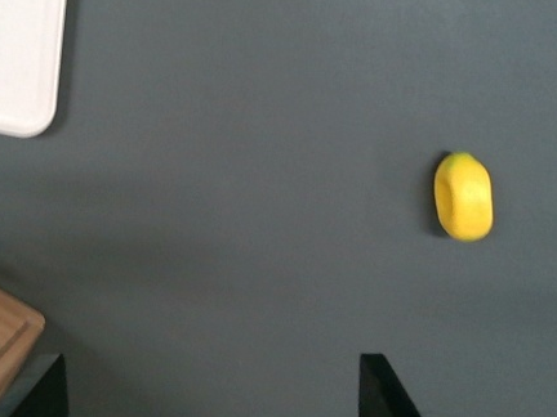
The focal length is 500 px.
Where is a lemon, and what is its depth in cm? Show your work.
Location: (462, 189)
Edge pixels: (460, 152), (466, 239)
Apparent span = √((466 − 460)² + (239 − 152)²) = 87 px
Physical span ≈ 8.2 cm
Depth = focal length × physical span / apparent span = 500 × 8.2 / 87 = 47.1 cm
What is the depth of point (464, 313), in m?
0.53
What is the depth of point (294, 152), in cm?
48.8
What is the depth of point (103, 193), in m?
0.50
